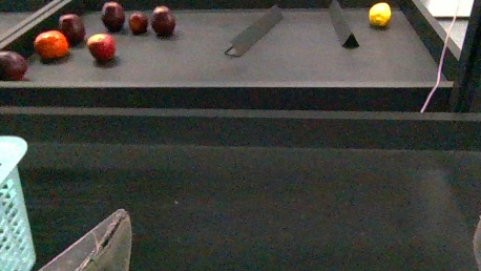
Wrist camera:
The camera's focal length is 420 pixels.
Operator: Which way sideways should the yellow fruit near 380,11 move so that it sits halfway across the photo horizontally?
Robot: left
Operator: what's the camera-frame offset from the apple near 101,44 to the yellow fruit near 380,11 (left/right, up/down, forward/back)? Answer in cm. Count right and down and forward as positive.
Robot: +81.1, -14.3, +17.4
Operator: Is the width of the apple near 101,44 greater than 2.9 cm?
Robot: Yes.
